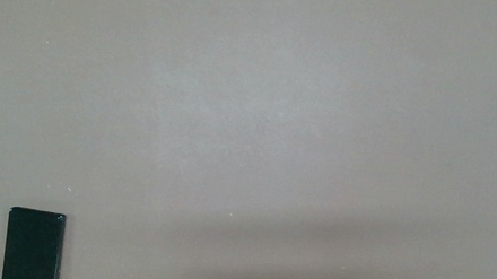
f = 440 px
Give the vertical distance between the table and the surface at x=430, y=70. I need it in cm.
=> Measured up from the table, the surface at x=430, y=70 is at 0.0 centimeters.
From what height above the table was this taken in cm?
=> The camera is 55.6 centimeters above the table.
